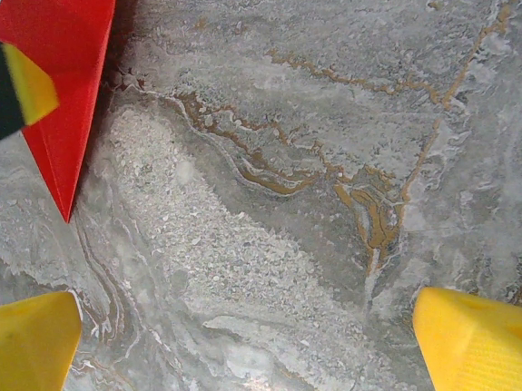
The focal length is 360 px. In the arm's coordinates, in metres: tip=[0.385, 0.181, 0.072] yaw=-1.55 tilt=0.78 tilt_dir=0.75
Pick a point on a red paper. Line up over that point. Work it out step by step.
Red paper: at (54, 14)
Going straight down, the gripper lands at: (323, 275)
Gap right in the image ≈ -0.139 m
Gap up in the image ≈ 0.140 m
Image right, in the arm's axes = (cos(yaw), sin(yaw)) = (cos(-1.55), sin(-1.55)) = (0.021, -1.000)
Image up, in the arm's axes = (-sin(yaw), cos(yaw)) = (1.000, 0.021)
Move = gap right × image right + gap up × image up = -0.139 × (0.021, -1.000) + 0.140 × (1.000, 0.021) = (0.137, 0.142) m
New position = tip + move = (0.385, 0.181) + (0.137, 0.142) = (0.522, 0.323) m
Length of the move = √(0.137² + 0.142²) = 0.197 m
Lined up before moving (within 0.02 m)? 0.197 ≥ 0.02, so no
